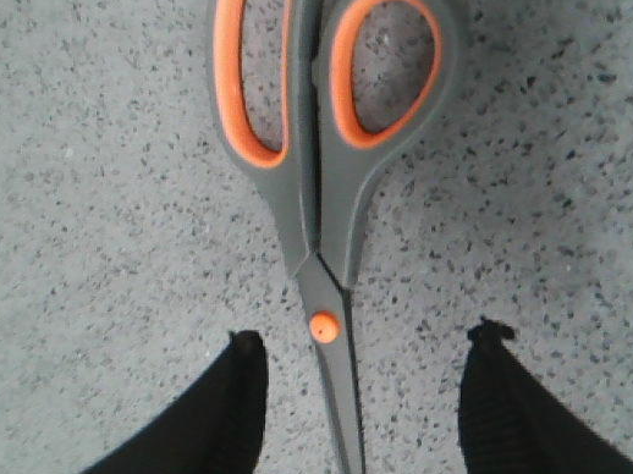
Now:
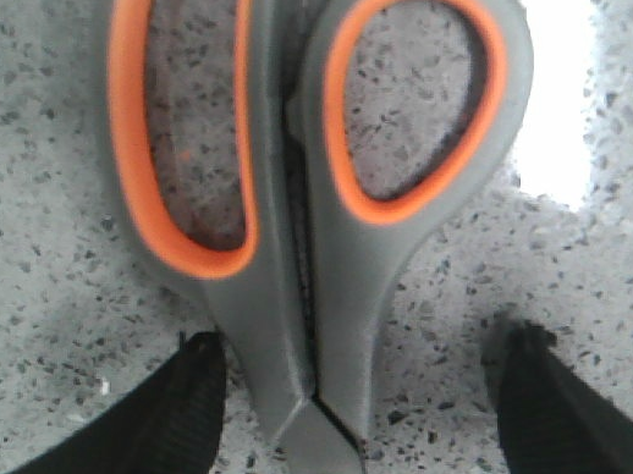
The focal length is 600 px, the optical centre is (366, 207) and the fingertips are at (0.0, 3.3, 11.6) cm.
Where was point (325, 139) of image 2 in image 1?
[330, 90]
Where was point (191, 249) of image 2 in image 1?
[255, 149]
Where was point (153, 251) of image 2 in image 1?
[232, 148]
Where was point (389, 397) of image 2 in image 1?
[369, 267]
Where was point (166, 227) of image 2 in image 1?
[242, 132]
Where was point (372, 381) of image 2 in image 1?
[351, 250]
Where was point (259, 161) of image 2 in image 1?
[291, 99]
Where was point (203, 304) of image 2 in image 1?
[259, 184]
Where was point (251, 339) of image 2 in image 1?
[282, 209]
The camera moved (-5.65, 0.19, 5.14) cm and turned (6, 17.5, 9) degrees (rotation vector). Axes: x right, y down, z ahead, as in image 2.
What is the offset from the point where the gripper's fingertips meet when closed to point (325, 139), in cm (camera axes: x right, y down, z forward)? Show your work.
Match in image 1: (330, 90)
Lens distortion: small
With the camera's turn undone = (330, 90) rotated by (-6, -17.5, -9) degrees = (125, 171)
Shift in x = 125 - 325 = -200 px
Pixels from centre = 125 - 366 = -241 px
Depth = (focal length × move right - pixels from centre × move ahead) / shift = (600 × (-5.65) - (-241) × 5.14) / (-200) = (-3390 - (-1238.74)) / (-200) = -2151.26 / (-200) = 10.8 cm
Right of the camera = (x - centre x) × depth / focal length = (325 - 366) × 10.8 / 600 = -0.7 cm
Down from the camera = (y - centre y) × depth / focal length = (139 - 207) × 10.8 / 600 = -1.2 cm
From the fingertips = (right, down, depth) - fingertips = (-0.7, -1.2, 10.8) - (0.0, 3.3, 11.6) = (-0.7, -4.5, -0.8) cm
Between the fingers? no
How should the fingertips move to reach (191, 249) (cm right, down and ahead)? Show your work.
Match in image 1: (255, 149)
Lens distortion: small
With the camera's turn undone = (255, 149) rotated by (-6, -17.5, -9) degrees = (45, 245)
Shift in x = 45 - 191 = -146 px
Pixels from centre = 45 - 366 = -321 px
Depth = (focal length × move right - pixels from centre × move ahead) / shift = (600 × (-5.65) - (-321) × 5.14) / (-146) = (-3390 - (-1649.94)) / (-146) = -1740.06 / (-146) = 11.9 cm
Right of the camera = (x - centre x) × depth / focal length = (191 - 366) × 11.9 / 600 = -3.5 cm
Down from the camera = (y - centre y) × depth / focal length = (249 - 207) × 11.9 / 600 = 0.8 cm
From the fingertips = (right, down, depth) - fingertips = (-3.5, 0.8, 11.9) - (0.0, 3.3, 11.6) = (-3.5, -2.5, 0.3) cm
Between the fingers? no
